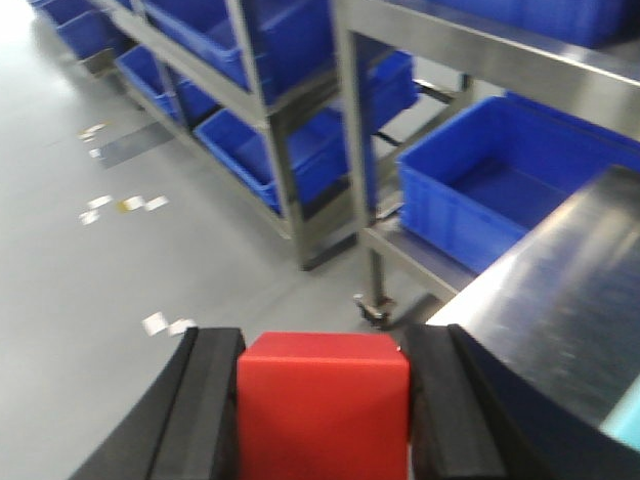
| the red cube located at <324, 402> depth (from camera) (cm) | 10.2 |
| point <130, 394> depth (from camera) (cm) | 124.5 |
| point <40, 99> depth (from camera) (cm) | 255.2 |
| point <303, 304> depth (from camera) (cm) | 139.5 |
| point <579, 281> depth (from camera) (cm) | 44.6 |
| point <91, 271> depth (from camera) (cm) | 154.4 |
